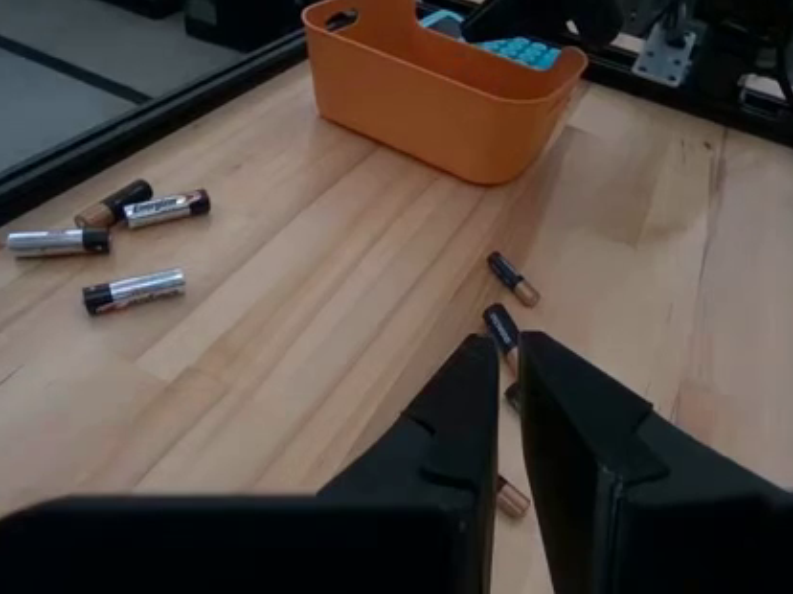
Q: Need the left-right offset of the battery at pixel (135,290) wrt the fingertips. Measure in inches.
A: Lining my fingers up with the battery at pixel (135,290) takes a sideways move of 6.8 in to the left.
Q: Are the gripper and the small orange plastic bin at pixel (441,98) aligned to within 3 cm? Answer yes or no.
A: yes
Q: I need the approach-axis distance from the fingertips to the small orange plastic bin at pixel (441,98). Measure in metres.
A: The fingertips would draw level with the small orange plastic bin at pixel (441,98) after a forward move of 0.344 m.
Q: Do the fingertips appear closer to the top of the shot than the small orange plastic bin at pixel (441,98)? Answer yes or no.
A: No.
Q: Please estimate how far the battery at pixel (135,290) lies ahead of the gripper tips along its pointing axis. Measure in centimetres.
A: Along the tool axis, the battery at pixel (135,290) sits beyond the tool tip by 20.0 cm.
